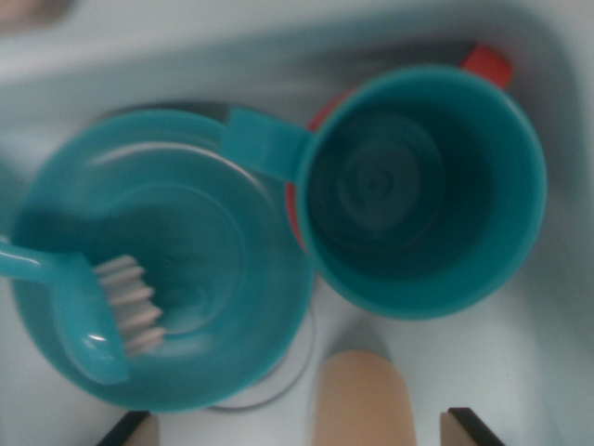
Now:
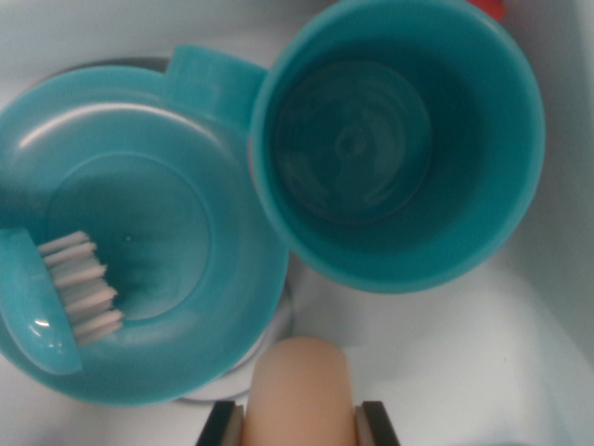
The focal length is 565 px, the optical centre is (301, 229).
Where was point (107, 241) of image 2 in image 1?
[149, 262]
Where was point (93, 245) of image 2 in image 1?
[141, 269]
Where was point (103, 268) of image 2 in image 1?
[151, 290]
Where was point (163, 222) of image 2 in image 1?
[200, 246]
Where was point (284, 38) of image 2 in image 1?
[314, 85]
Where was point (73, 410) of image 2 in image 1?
[112, 414]
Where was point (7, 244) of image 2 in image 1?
[67, 266]
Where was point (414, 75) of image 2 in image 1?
[432, 128]
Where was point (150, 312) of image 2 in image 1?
[186, 327]
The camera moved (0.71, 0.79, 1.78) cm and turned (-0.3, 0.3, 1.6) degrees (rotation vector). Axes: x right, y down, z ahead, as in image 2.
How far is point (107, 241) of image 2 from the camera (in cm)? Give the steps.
In image 1: (149, 262)
Lens distortion: small
Corrected for the turn = (149, 262) rotated by (0.3, -0.3, -1.6) degrees = (147, 263)
Parallax in x = 147 − 107 = 40 px
Pixels from centre = 147 − 301 = -154 px
Depth = (focal length × move right − pixels from centre × move ahead) ÷ parallax = (565 × 0.71 − (-154) × 1.78) ÷ 40 = (401.15 − (-274.12)) ÷ 40 = 675.27 ÷ 40 = 16.9 cm
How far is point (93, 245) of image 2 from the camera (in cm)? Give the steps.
In image 1: (141, 269)
Lens distortion: small
Corrected for the turn = (141, 269) rotated by (0.3, -0.3, -1.6) degrees = (139, 271)
Parallax in x = 139 − 93 = 46 px
Pixels from centre = 139 − 301 = -162 px
Depth = (focal length × move right − pixels from centre × move ahead) ÷ parallax = (565 × 0.71 − (-162) × 1.78) ÷ 46 = (401.15 − (-288.36)) ÷ 46 = 689.51 ÷ 46 = 15.0 cm
